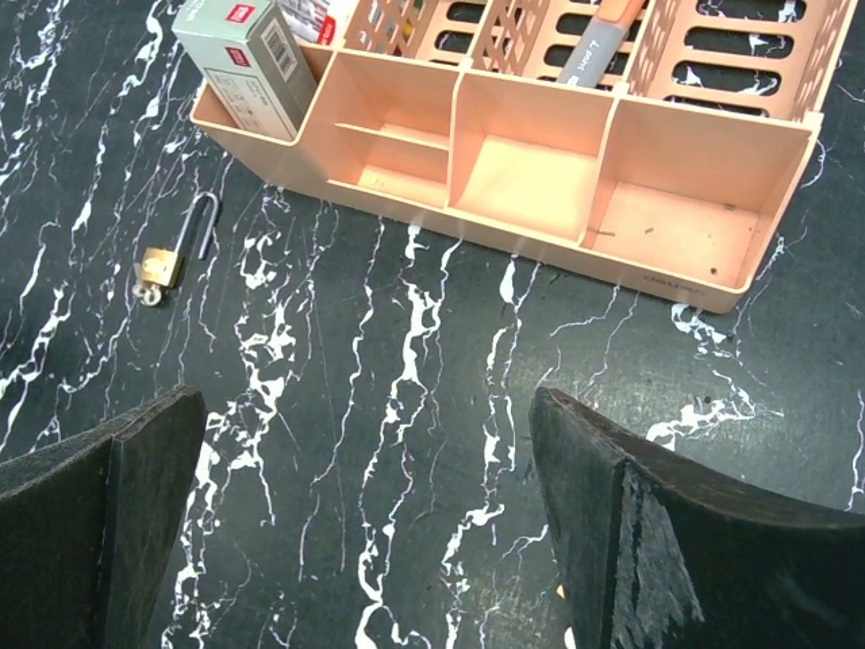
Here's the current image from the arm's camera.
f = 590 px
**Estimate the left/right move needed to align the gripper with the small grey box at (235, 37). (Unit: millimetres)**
72 mm left

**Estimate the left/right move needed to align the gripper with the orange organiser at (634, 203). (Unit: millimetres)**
152 mm right

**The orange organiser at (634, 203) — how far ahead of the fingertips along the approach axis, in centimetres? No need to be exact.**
19 cm

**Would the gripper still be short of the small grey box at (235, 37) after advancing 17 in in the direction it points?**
No

